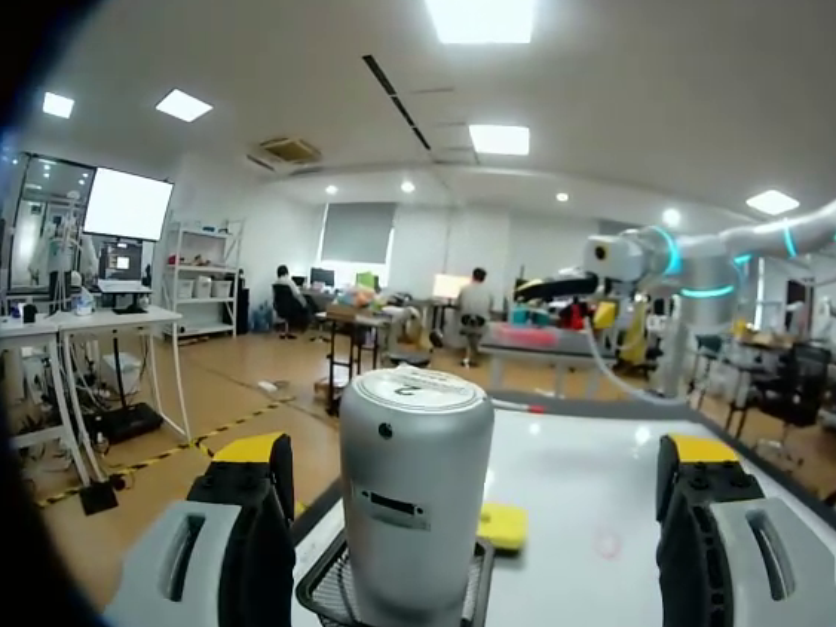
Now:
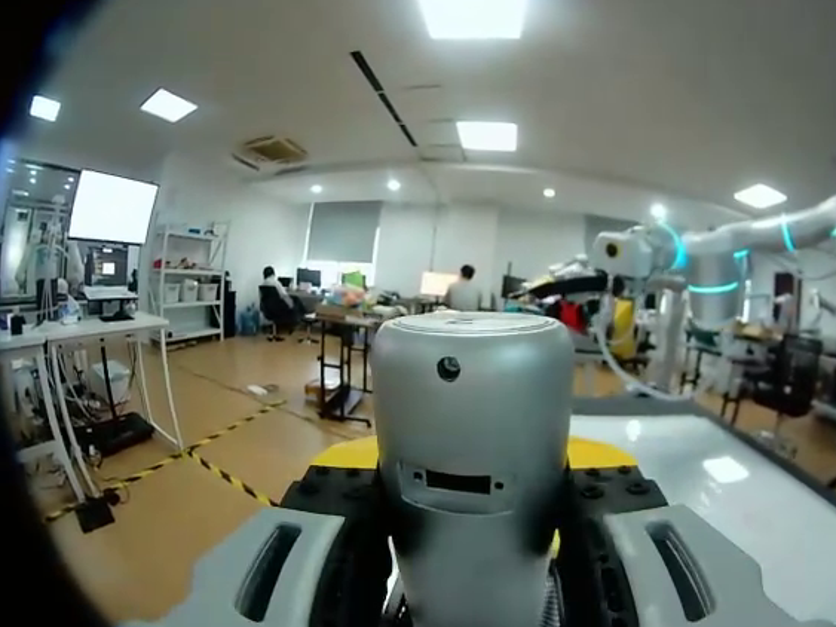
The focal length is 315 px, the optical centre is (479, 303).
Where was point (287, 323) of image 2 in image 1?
[299, 321]
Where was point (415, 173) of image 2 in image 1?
[428, 175]
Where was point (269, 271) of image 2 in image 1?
[283, 270]
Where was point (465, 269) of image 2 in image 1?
[477, 272]
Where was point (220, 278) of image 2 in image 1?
[234, 276]
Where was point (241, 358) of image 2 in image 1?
[252, 354]
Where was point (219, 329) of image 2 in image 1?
[231, 325]
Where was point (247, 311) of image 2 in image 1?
[260, 309]
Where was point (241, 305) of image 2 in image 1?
[254, 302]
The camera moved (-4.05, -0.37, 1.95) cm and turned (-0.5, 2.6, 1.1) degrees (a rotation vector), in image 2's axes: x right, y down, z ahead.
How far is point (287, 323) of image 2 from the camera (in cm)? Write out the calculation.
In image 1: (299, 321)
Lens distortion: too large to triangulate
Depth by eye ≈ 425.2 cm
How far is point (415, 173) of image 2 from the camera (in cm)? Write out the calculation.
In image 1: (428, 175)
Lens distortion: too large to triangulate
Depth by eye ≈ 399.1 cm
